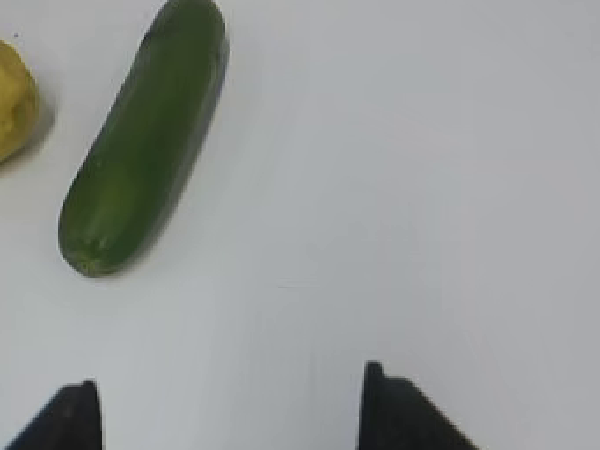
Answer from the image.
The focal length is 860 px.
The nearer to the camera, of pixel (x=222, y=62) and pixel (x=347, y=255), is pixel (x=347, y=255).
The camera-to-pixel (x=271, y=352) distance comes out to 369 mm.
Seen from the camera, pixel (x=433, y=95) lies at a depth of 467 mm.
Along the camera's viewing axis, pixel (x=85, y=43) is 475 mm out.
